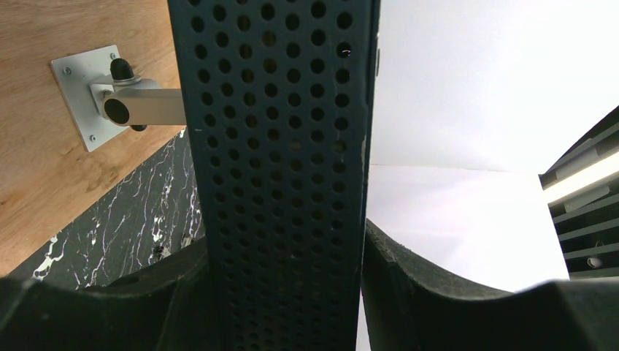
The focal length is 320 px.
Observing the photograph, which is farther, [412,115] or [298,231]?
[412,115]

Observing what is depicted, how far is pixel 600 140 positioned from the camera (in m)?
2.470

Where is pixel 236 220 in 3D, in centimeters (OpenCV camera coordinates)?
(-2.0, 1.2, 9.2)

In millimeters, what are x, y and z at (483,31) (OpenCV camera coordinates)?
(395, -322, 685)

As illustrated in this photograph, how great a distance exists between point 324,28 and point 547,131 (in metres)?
1.083

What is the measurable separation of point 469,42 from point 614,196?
96.98 inches

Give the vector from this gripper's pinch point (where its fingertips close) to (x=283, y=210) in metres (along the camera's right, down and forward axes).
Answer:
(-0.003, -0.009, -0.060)

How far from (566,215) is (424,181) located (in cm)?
230.9

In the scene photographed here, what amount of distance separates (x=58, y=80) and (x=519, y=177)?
122.6 cm

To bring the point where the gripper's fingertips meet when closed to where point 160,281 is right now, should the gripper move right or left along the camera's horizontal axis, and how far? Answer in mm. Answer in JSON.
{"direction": "left", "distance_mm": 30}

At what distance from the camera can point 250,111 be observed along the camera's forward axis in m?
0.079

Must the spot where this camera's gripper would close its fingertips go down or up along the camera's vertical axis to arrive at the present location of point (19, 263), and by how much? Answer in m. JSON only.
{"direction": "down", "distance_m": 0.060}

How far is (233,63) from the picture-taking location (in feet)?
0.246

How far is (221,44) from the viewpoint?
7.5cm

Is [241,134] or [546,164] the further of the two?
[546,164]

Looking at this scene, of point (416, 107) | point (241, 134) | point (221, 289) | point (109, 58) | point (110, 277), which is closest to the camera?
point (241, 134)

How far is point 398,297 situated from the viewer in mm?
79

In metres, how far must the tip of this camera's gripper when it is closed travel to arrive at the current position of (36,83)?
0.304

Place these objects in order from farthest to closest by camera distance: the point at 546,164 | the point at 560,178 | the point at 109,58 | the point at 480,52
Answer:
the point at 560,178
the point at 546,164
the point at 480,52
the point at 109,58

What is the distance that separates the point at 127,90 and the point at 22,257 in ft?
0.605

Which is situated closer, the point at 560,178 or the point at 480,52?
the point at 480,52

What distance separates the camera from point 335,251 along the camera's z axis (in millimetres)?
92

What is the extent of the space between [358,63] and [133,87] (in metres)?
0.332

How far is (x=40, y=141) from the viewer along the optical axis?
0.297 m

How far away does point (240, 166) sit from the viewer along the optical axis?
0.280 feet

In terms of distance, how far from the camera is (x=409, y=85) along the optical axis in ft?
2.722

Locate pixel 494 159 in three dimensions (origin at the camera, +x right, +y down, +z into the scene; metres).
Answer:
(0.623, -0.064, 1.023)
